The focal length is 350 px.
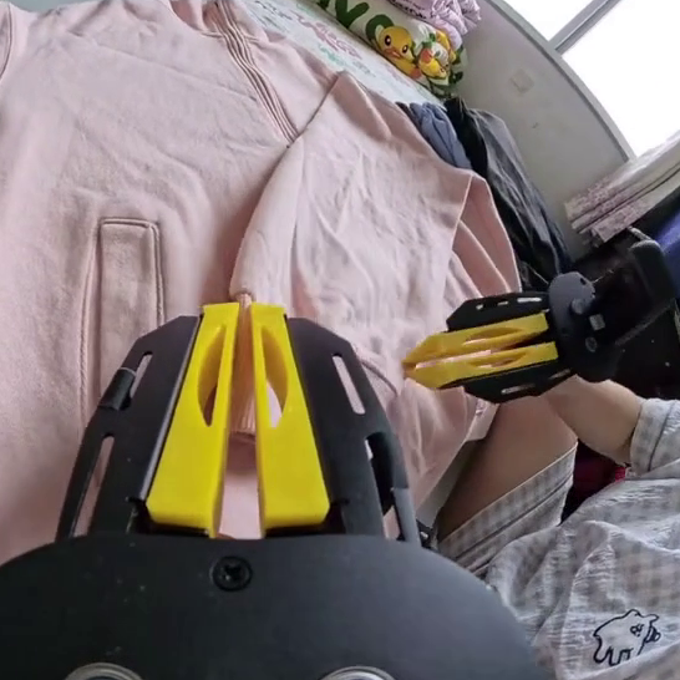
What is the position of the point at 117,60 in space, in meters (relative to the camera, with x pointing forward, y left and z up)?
(0.226, 0.206, 0.283)

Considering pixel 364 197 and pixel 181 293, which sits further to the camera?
pixel 364 197

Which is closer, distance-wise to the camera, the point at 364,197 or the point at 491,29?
the point at 364,197

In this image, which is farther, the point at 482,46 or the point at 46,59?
the point at 482,46

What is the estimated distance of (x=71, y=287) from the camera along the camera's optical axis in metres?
0.150

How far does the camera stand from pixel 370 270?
0.331 metres

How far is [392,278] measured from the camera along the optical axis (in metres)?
0.351

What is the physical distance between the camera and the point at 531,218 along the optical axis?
611mm

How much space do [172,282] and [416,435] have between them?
234 mm

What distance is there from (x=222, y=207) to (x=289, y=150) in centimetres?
12.7

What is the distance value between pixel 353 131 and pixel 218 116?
0.228 m

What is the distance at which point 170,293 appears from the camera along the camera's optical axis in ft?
0.587

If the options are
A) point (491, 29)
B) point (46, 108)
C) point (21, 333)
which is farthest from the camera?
point (491, 29)

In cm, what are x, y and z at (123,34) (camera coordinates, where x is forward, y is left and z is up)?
(24.2, 22.1, 34.9)

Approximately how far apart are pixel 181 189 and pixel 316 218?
128 millimetres

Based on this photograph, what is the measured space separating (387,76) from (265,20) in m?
0.498

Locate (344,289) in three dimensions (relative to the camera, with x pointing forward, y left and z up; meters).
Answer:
(0.296, -0.004, 0.042)

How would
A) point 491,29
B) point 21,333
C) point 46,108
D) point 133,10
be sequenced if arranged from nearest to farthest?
point 21,333
point 46,108
point 133,10
point 491,29

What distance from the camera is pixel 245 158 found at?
0.278 metres

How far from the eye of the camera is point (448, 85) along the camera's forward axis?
145.4cm

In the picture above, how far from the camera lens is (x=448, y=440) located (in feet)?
1.112

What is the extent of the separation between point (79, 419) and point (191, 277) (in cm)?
10.4

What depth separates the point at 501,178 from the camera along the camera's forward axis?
0.577m
